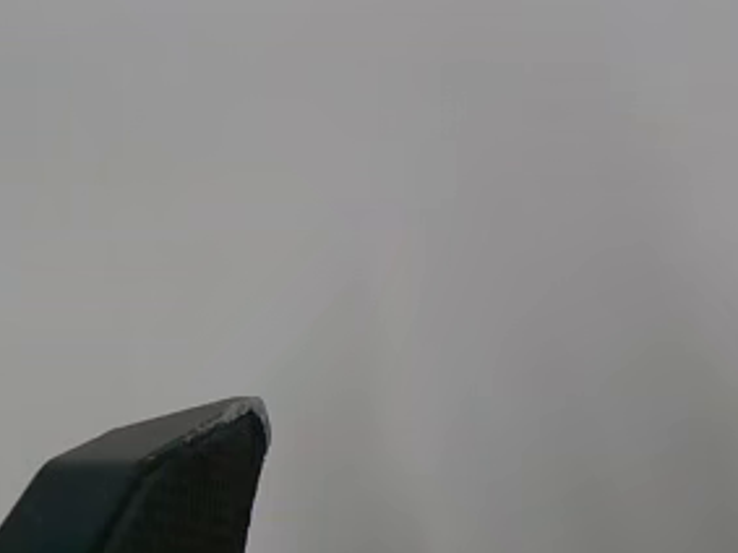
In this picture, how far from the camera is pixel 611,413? 185 millimeters
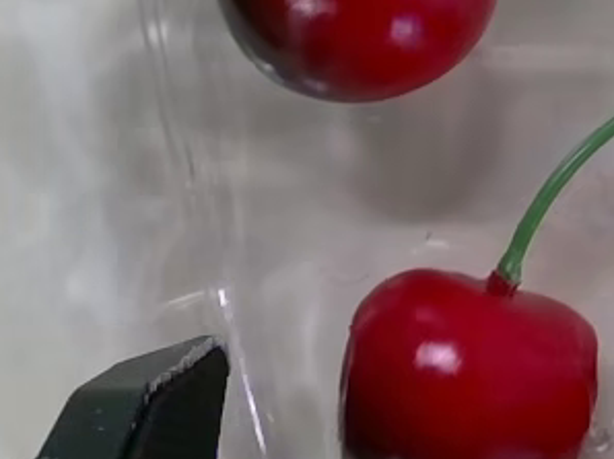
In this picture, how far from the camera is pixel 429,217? 107 millimeters
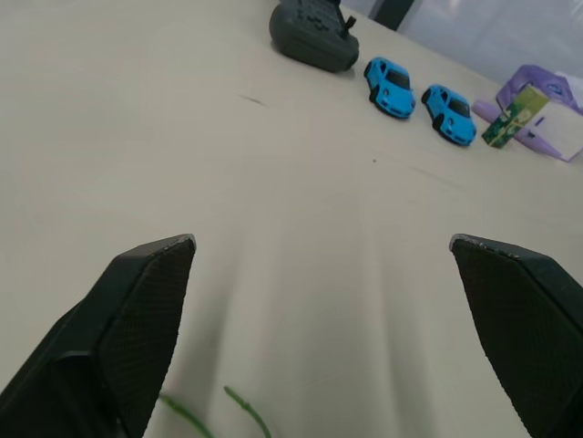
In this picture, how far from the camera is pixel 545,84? 481 millimeters
